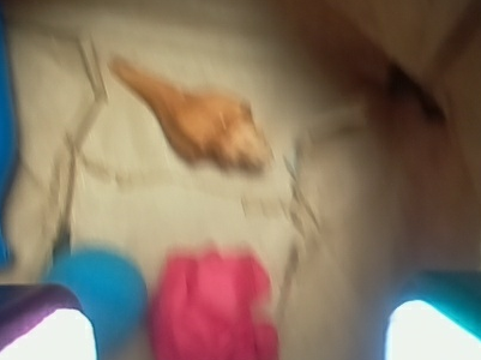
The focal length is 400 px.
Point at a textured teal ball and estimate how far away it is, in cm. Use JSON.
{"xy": [108, 285], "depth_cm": 14.1}
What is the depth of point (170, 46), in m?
0.20
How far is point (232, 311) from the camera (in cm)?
13.9
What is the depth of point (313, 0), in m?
0.18
